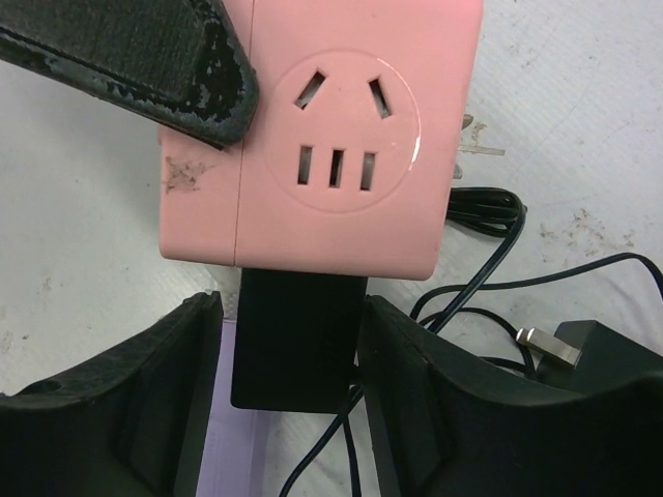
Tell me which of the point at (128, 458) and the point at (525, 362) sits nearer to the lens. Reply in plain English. Closer: the point at (128, 458)
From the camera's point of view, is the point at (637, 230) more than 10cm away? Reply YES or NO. YES
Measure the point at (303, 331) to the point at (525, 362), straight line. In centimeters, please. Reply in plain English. Estimated: 11.9cm.
